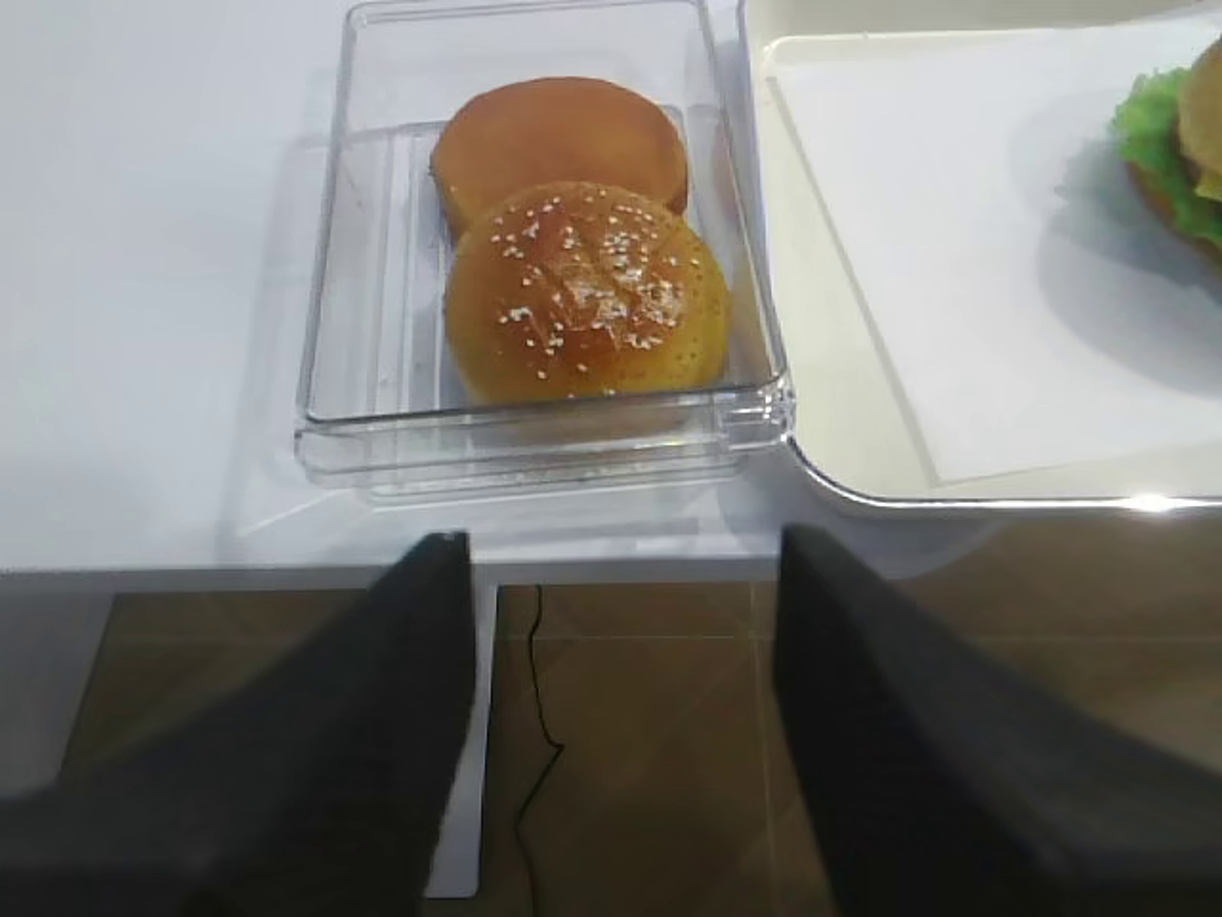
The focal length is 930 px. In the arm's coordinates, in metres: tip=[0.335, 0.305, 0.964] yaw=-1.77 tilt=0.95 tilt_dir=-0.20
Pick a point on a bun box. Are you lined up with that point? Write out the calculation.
Bun box: at (365, 251)
Where the gripper would land if it went straight down: (614, 824)
Offset right in the image ~ -0.091 m
Offset up in the image ~ 0.198 m
Image right, in the arm's axes = (cos(yaw), sin(yaw)) = (cos(-1.77), sin(-1.77)) = (-0.198, -0.980)
Image up, in the arm's axes = (-sin(yaw), cos(yaw)) = (0.980, -0.198)
Move = offset right * image right + offset up * image up = -0.091 * (-0.198, -0.980) + 0.198 * (0.980, -0.198) = (0.212, 0.050) m
New position = tip + move = (0.335, 0.305) + (0.212, 0.050) = (0.547, 0.355) m
Length of the move = sqrt(0.212**2 + 0.050**2) = 0.218 m
Lined up (within 0.02 m)? 0.218 >= 0.02, so no
